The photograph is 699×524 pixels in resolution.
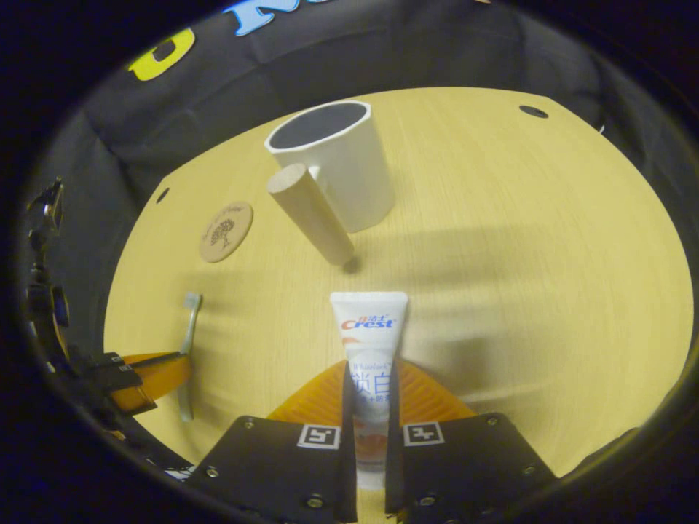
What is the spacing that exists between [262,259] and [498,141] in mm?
299

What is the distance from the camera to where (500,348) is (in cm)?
11.9

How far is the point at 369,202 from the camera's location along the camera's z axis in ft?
0.554

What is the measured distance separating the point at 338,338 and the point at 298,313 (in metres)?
0.040

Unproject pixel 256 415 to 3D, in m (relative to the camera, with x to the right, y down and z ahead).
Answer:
(-0.083, 0.145, 0.146)

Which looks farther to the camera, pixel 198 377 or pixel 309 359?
pixel 198 377

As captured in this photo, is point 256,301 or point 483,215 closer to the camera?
point 483,215

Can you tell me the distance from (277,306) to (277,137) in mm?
151

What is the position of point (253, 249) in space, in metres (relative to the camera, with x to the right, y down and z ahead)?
(-0.099, -0.014, 0.227)

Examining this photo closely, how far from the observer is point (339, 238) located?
0.136m

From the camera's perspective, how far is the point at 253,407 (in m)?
0.150

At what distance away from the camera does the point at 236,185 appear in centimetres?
30.2

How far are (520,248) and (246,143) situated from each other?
1.615 ft

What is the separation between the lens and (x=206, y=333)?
199 mm

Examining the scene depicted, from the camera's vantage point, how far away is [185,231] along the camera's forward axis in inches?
11.77

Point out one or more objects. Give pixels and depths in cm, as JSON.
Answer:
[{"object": "toothbrush", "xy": [188, 341], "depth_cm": 20.1}, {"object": "cup", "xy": [336, 164], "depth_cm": 12.9}, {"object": "white toothpaste tube", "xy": [368, 328], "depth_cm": 14.1}, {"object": "coaster", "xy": [226, 231], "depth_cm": 25.1}]

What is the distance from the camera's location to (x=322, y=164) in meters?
0.127

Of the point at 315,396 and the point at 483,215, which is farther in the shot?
the point at 483,215
